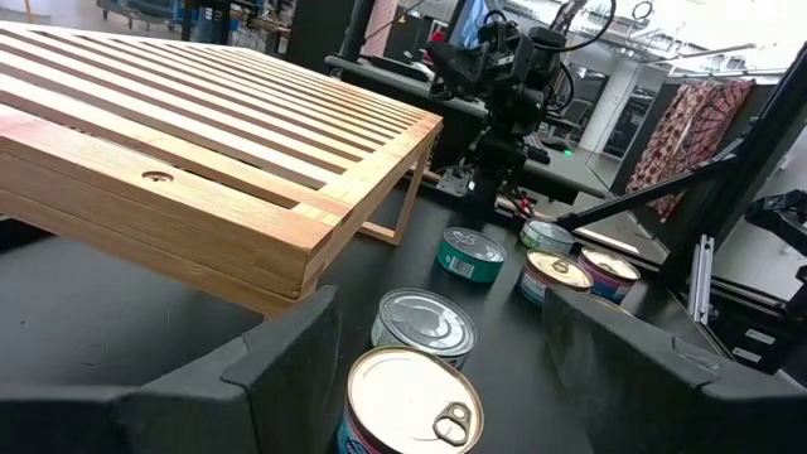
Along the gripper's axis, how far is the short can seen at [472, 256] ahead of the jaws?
Approximately 34.6 cm.

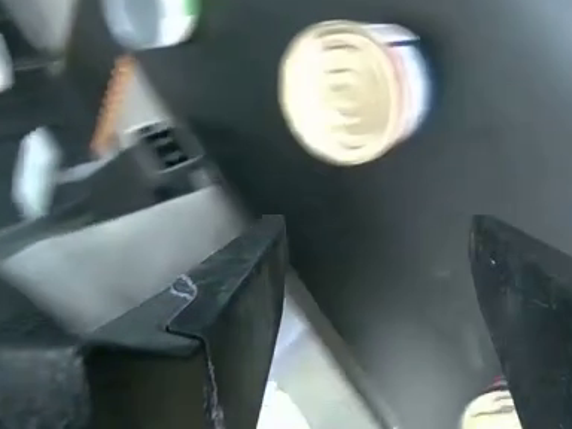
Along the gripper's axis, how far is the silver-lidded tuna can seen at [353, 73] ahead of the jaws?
Approximately 19.6 cm.

